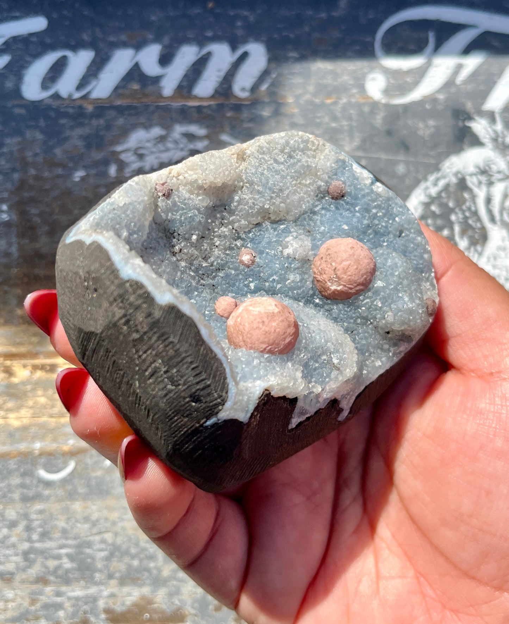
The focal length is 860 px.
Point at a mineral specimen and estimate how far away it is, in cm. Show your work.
Location: (246, 300)
Edges: (78, 356), (424, 238)
Span in pixels = √((424 − 78)² + (356 − 238)²) = 366 px
Actual span ≈ 7.9 cm
Distance from the camera = focal length × actual span ÷ span in pixels = 860 × 7.9 ÷ 366 = 18.6 cm
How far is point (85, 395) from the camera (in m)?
0.206
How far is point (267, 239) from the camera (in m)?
0.195
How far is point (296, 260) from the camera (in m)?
0.192
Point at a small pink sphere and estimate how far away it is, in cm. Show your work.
Location: (262, 326)
Edges: (226, 322), (298, 331)
Span in pixels = √((298 − 226)² + (331 − 322)²) = 73 px
Actual span ≈ 1.5 cm
Distance from the camera = focal length × actual span ÷ span in pixels = 860 × 1.5 ÷ 73 = 17.7 cm
